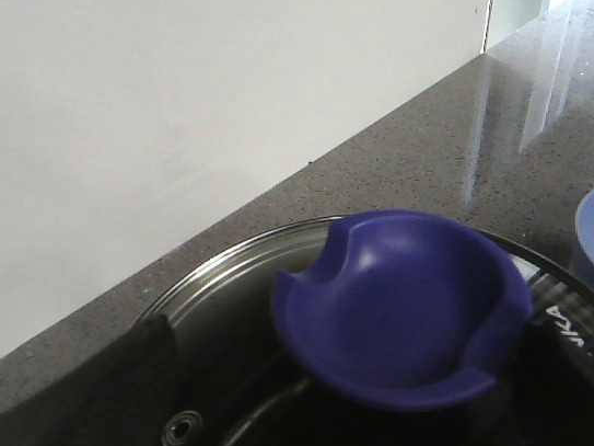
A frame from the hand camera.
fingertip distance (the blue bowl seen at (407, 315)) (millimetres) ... 22
